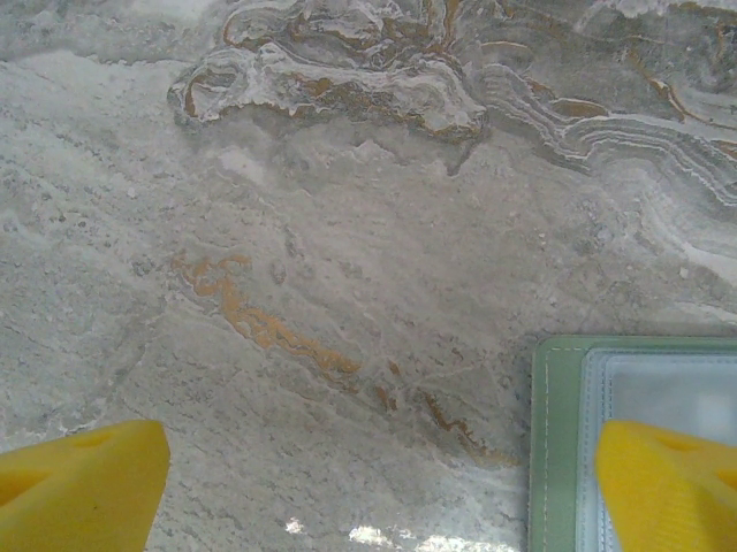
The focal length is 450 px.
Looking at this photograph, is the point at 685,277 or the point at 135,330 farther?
the point at 135,330

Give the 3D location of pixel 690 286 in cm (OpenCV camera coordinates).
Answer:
(9.1, 0.3, 12.9)

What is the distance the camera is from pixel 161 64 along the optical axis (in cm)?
15.5

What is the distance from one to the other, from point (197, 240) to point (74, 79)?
0.251 ft

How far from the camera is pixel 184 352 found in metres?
0.148

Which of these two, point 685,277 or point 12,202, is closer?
point 685,277

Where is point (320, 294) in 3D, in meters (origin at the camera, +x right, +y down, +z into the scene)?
(-0.017, 0.006, 0.143)

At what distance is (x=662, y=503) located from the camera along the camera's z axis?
0.072m

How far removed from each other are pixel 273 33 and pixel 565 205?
110mm

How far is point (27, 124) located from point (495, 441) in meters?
0.193

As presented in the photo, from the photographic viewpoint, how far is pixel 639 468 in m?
0.079

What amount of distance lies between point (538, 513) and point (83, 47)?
216 millimetres

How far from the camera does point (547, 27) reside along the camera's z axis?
0.139 meters

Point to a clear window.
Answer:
[662, 397]

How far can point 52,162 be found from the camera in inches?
6.24

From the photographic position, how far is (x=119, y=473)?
78mm

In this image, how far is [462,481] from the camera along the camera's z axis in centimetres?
13.4

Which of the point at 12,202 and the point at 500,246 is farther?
the point at 12,202
